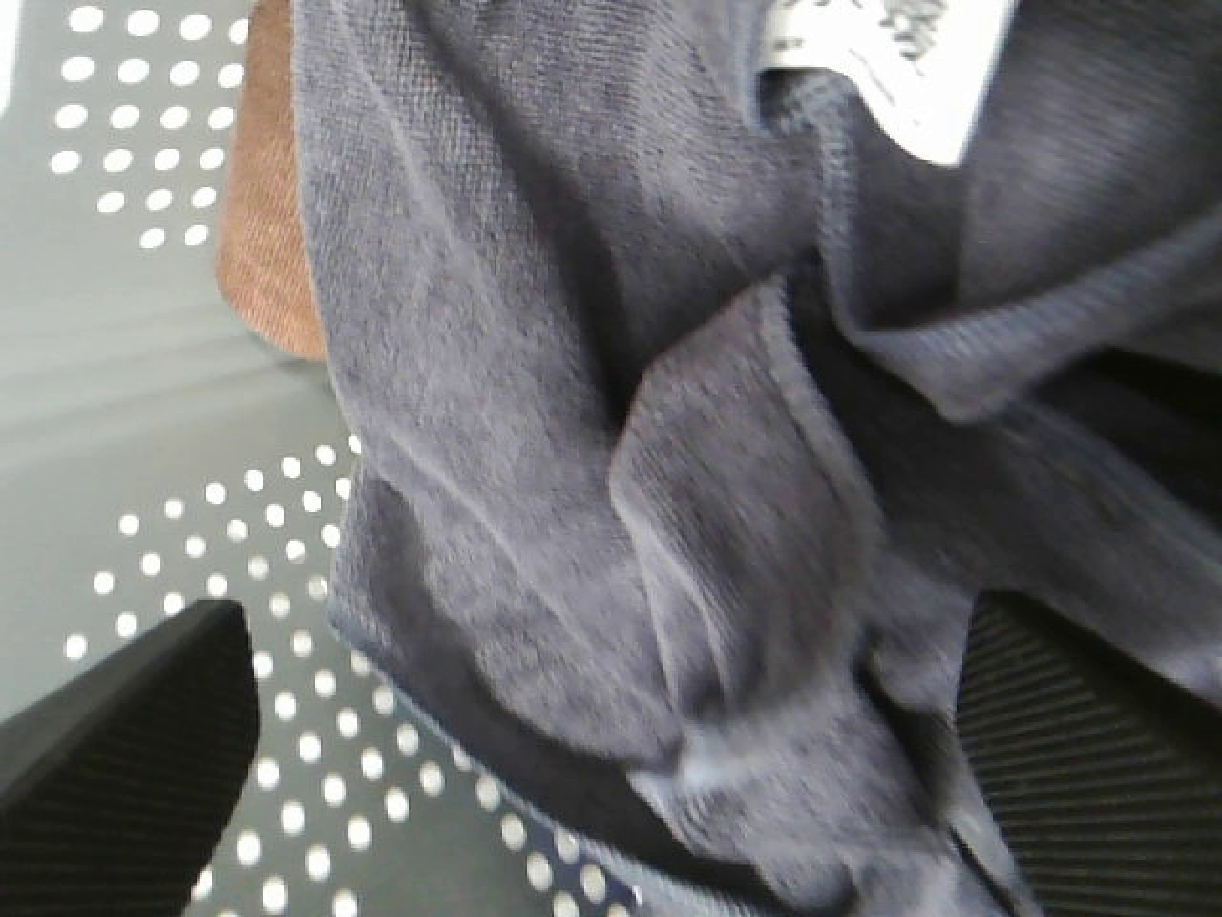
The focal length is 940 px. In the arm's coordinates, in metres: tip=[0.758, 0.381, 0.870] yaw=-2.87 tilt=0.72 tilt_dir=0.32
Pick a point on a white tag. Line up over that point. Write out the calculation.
White tag: pixel (919, 58)
Going straight down, the gripper lands at: (760, 555)
Offset right in the picture ≈ 0.014 m
Offset up in the picture ≈ 0.073 m
Picture right, in the arm's axes = (cos(yaw), sin(yaw)) = (cos(-2.87), sin(-2.87)) = (-0.963, -0.268)
Picture up, in the arm's axes = (-sin(yaw), cos(yaw)) = (0.268, -0.963)
Move = offset right * picture right + offset up * picture up = 0.014 * (-0.963, -0.268) + 0.073 * (0.268, -0.963) = (0.006, -0.074) m
Goal = tip + move = (0.758, 0.381) + (0.006, -0.074) = (0.764, 0.307) m
Length of the move = sqrt(0.006^2 + (-0.074)^2) = 0.074 m
Lined up to begin with (within 0.02 m)? 0.074 >= 0.02, so no
